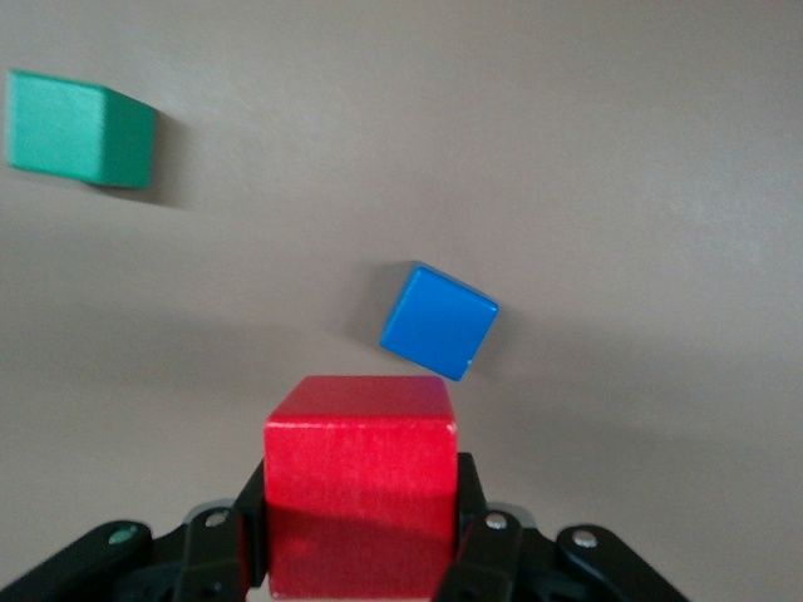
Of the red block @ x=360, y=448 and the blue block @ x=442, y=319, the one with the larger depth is the blue block.
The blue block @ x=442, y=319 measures 5.1 centimetres across.
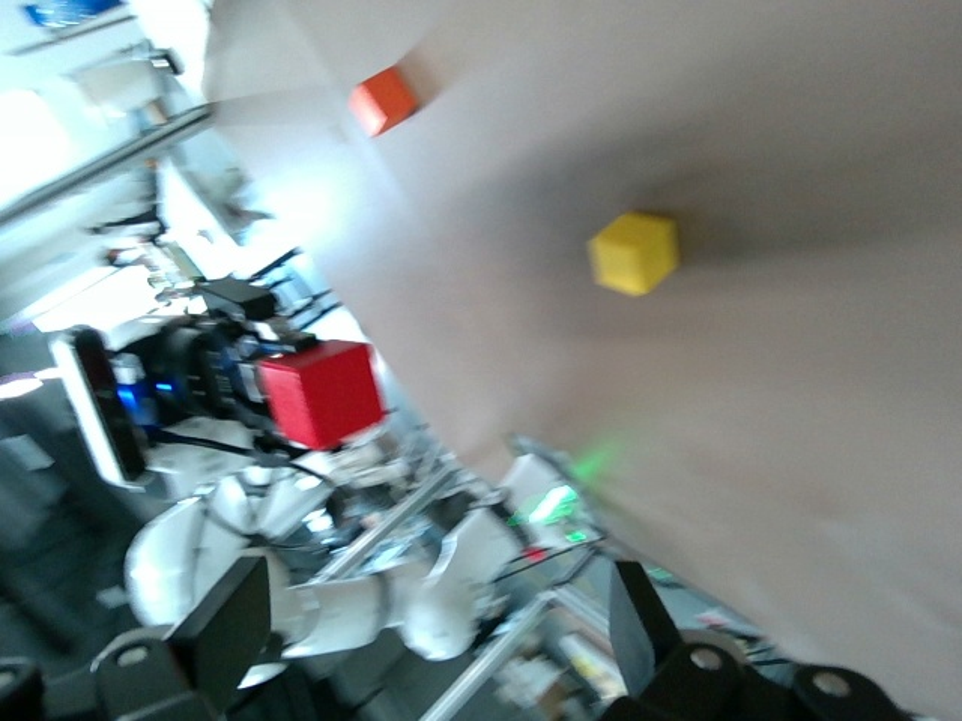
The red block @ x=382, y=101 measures 7.4 centimetres across.
